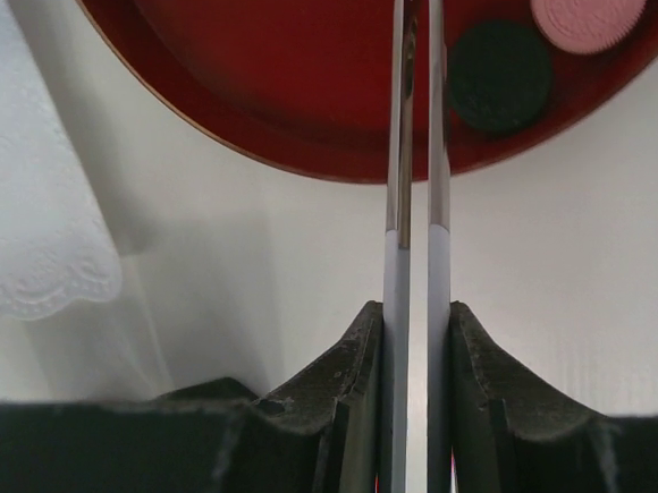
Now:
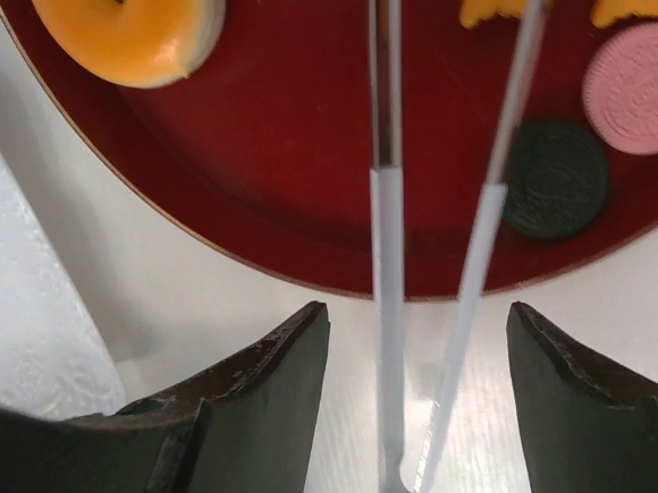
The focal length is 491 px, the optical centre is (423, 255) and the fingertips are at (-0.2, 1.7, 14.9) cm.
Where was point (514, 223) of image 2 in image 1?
[466, 117]
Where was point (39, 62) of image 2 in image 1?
out of view
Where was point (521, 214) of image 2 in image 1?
[472, 107]
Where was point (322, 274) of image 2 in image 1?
[301, 162]
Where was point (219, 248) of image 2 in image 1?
[219, 139]
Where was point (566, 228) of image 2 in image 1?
[512, 118]
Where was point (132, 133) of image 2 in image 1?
[138, 29]
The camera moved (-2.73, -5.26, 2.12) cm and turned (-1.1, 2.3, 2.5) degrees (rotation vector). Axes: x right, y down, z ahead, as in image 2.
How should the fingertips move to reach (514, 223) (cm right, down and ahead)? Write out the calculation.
Match in image 1: (466, 117)
Lens distortion: small
With the camera's turn undone = (466, 117) rotated by (1.1, -2.3, -2.5) degrees = (440, 106)
Parallax in y = 106 - 223 = -117 px
Pixels from centre = 106 - 255 = -149 px
Depth = (focal length · move down - pixels from centre · move ahead) / parallax = (491 · (-5.26) - (-149) · 2.12) / (-117) = (-2582.66 - (-315.88)) / (-117) = -2266.78 / (-117) = 19.4 cm
Right of the camera = (x - centre x) · depth / focal length = (514 - 423) · 19.4 / 491 = 3.6 cm
Down from the camera = (y - centre y) · depth / focal length = (223 - 255) · 19.4 / 491 = -1.3 cm
Offset = (right, down, depth) - fingertips = (3.6, -1.3, 19.4) - (-0.2, 1.7, 14.9) = (3.8, -3.0, 4.5) cm
Between the fingers? no
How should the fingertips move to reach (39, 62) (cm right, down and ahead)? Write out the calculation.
Match in image 1: out of view, so can't triangulate
Depth ≈ 18.1 cm
Right of the camera ≈ -14.4 cm
Down from the camera ≈ -7.2 cm
Offset = (right, down, depth) - fingertips = (-14.4, -7.2, 18.1) - (-0.2, 1.7, 14.9) = (-14.2, -8.9, 3.2) cm
Between the fingers? no
